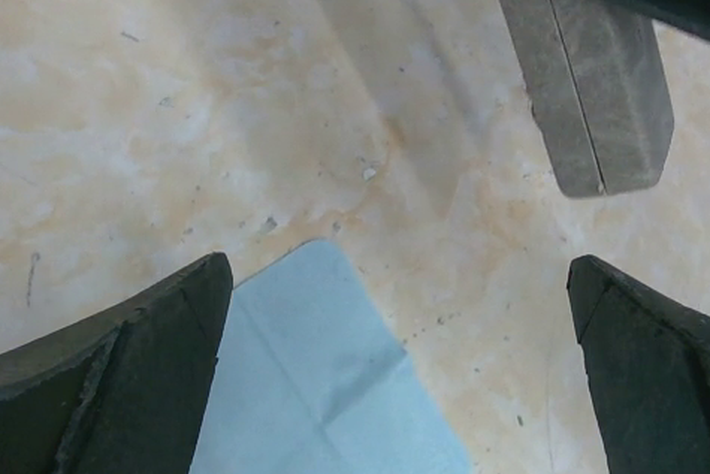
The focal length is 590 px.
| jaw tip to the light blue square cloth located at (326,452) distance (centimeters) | 12.7 |
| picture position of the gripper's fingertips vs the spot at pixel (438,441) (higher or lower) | higher |
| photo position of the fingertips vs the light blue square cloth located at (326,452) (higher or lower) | higher |
